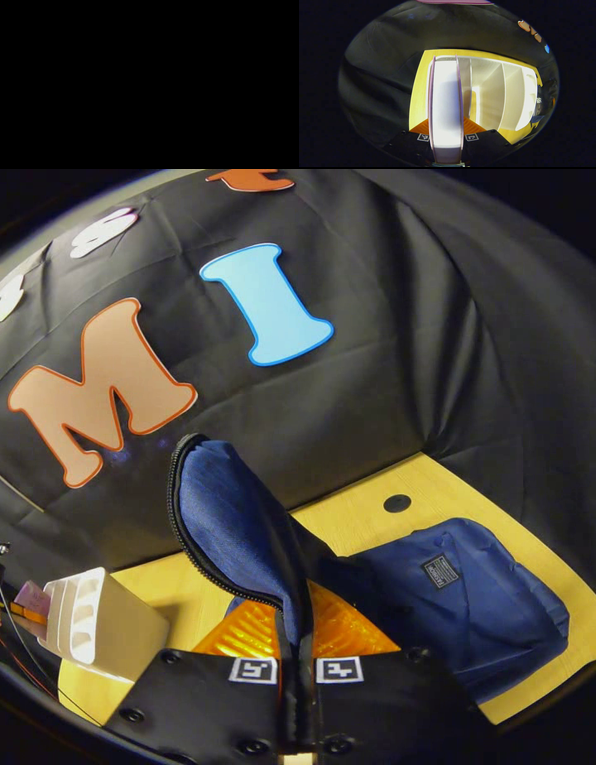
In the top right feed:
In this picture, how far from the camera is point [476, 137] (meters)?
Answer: 0.057 meters.
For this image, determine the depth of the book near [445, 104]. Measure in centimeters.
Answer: 8.2 centimeters.
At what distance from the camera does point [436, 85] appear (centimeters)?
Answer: 9.0 centimeters.
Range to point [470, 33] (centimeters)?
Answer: 21.5 centimeters.
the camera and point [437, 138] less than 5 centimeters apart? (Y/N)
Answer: N.
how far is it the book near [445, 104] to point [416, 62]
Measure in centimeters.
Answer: 39.3 centimeters.
